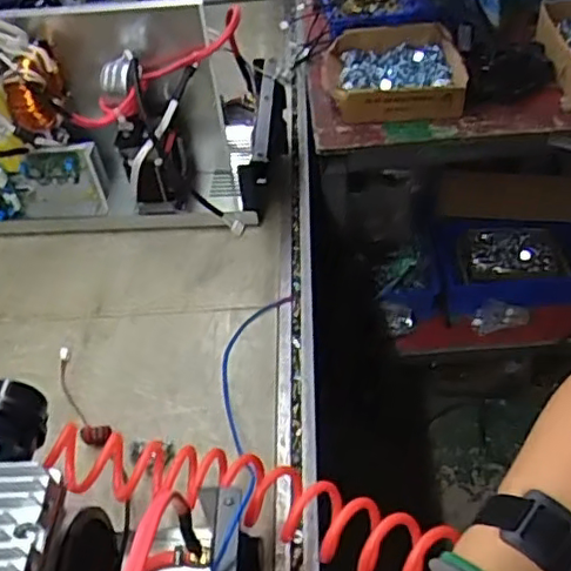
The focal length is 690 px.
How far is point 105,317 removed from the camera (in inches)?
33.02

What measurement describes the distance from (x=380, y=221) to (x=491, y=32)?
0.430m

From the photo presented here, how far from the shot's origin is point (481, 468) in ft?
4.675

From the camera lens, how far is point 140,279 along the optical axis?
0.880 metres

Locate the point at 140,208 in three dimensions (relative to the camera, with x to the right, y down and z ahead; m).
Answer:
(-0.200, -0.106, 0.946)

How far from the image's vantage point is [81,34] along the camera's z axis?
876 millimetres

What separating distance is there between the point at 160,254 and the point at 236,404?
0.890 feet

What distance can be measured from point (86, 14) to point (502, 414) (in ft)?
3.747

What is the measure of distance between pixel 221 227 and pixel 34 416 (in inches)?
18.13

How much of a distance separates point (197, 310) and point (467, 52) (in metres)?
0.588

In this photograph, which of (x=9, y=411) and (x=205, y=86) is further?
(x=205, y=86)

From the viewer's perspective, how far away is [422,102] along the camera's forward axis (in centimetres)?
98.3

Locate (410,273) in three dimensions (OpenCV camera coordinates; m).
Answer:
(0.247, -0.024, 1.350)

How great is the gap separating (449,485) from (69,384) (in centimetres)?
92.6

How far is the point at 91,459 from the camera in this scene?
0.696 m

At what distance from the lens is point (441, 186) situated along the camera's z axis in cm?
139.8

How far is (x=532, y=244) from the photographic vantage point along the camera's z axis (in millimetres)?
1352

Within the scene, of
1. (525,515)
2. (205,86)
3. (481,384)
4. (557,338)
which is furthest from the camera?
(481,384)

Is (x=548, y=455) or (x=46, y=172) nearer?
(x=548, y=455)

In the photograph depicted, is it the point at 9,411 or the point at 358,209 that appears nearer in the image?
the point at 9,411

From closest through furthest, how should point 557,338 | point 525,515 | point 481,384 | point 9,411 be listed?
point 525,515
point 9,411
point 557,338
point 481,384

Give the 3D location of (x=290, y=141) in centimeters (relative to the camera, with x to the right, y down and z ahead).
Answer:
(0.8, -21.5, 102.0)

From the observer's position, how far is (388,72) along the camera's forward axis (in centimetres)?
109.1
